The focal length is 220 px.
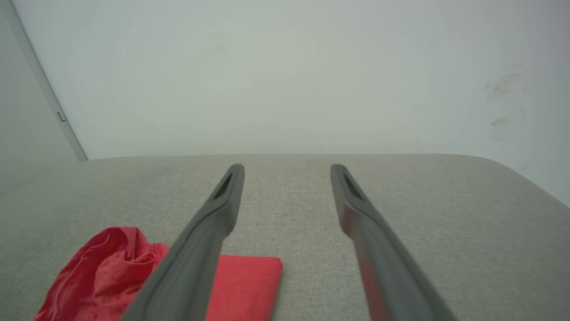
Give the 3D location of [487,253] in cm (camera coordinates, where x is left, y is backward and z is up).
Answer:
(-22.4, -23.0, -10.6)

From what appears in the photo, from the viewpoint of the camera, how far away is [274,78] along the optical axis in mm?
606

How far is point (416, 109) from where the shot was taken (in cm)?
57.6

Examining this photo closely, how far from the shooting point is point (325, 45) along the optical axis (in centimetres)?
54.9

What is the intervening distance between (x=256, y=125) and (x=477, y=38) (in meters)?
0.590

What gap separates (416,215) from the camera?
289 millimetres

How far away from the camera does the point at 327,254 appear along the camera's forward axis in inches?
9.64

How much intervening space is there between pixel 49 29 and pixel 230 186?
1018 millimetres

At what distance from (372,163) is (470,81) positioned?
14.12 inches

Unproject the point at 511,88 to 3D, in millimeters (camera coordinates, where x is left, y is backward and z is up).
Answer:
(-563, -513, 170)

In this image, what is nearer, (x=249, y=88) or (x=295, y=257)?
(x=295, y=257)

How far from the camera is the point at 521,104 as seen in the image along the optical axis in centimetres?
52.4

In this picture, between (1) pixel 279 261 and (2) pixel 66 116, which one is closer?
(1) pixel 279 261

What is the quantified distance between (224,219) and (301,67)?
0.569 metres

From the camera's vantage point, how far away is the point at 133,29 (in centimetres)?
62.0

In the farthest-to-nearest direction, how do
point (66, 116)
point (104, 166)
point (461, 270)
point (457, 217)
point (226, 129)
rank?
point (66, 116) → point (226, 129) → point (104, 166) → point (457, 217) → point (461, 270)

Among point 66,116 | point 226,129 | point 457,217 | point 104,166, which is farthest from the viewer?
point 66,116

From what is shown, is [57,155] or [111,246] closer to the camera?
[111,246]

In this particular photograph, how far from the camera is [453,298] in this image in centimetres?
19.4

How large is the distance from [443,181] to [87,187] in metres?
0.665

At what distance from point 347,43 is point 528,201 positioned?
465 millimetres

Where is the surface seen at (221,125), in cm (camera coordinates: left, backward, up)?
(19.6, -69.4, 10.4)

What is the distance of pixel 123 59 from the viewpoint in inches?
26.11
